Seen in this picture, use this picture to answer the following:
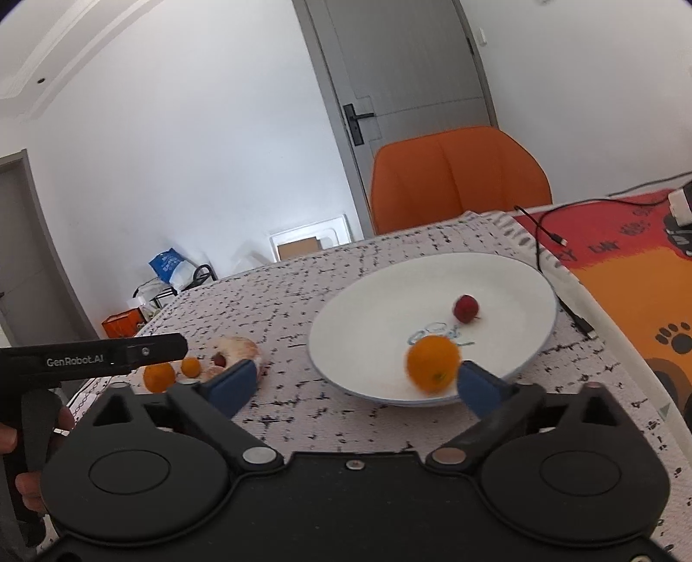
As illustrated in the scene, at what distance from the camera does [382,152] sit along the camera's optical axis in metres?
0.783

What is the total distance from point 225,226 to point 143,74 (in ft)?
4.106

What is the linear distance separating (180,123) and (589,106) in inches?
81.64

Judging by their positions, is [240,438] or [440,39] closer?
[240,438]

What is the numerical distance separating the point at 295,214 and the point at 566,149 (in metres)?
1.445

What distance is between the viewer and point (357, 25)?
1.326 metres

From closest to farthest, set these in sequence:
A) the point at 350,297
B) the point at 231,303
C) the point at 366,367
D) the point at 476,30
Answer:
1. the point at 366,367
2. the point at 350,297
3. the point at 231,303
4. the point at 476,30

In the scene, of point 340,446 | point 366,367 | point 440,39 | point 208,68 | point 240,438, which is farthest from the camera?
point 208,68

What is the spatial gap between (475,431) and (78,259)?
10.257 ft

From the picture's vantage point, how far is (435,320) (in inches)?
11.58

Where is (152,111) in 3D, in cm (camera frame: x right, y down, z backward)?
(-130.7, -112.4, -154.7)

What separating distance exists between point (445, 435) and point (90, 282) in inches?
119.88

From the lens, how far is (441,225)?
541mm

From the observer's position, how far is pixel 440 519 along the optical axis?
0.040 m

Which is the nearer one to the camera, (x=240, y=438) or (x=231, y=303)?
(x=240, y=438)

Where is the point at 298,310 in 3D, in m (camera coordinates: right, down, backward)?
(-0.071, 0.031, -0.397)

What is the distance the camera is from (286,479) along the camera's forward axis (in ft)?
0.165

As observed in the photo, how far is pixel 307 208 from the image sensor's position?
180.5 centimetres

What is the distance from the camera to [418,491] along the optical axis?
0.047 m

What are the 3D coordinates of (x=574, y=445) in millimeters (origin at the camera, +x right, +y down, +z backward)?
(47, 34, -51)

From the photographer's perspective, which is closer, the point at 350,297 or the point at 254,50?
the point at 350,297

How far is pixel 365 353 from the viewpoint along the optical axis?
277 mm

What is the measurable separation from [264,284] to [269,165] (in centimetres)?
140.1
